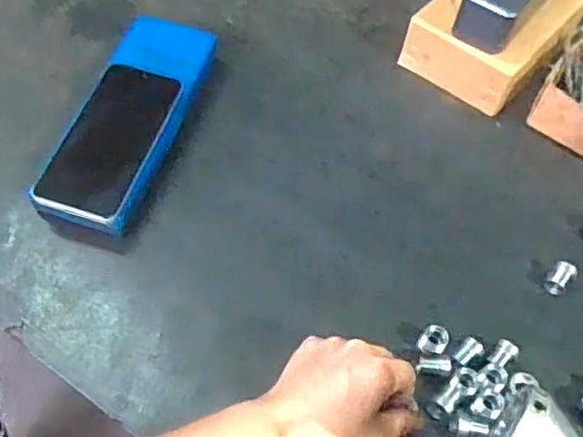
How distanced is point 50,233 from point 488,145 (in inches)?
16.74

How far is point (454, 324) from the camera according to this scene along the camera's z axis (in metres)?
0.534

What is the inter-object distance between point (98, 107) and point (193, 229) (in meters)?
0.138

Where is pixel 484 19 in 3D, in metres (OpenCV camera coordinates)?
(0.176, -0.183, 0.617)

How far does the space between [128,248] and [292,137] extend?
201 mm

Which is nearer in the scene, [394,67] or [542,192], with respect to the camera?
[542,192]

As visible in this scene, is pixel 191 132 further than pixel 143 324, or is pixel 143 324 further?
pixel 191 132

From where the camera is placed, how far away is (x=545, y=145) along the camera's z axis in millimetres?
657

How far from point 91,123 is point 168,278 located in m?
0.154

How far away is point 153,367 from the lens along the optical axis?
0.487 meters

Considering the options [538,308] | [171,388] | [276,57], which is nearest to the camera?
[171,388]

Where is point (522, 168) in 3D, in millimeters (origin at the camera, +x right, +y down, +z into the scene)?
(221, -48, 643)

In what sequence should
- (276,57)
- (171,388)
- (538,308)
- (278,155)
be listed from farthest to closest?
(276,57) > (278,155) > (538,308) > (171,388)

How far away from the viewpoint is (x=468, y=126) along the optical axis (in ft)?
2.188

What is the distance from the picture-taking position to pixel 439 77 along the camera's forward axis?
67.9 cm

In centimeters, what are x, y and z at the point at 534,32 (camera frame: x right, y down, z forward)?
(24.0, -18.5, 67.3)

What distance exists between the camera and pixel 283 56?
0.702m

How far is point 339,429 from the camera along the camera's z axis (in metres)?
0.391

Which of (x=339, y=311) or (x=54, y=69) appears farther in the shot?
(x=54, y=69)

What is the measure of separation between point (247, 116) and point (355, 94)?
4.68 inches

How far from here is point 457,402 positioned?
1.577 feet

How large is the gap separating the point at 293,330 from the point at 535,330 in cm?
19.8

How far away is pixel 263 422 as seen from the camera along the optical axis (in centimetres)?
39.4
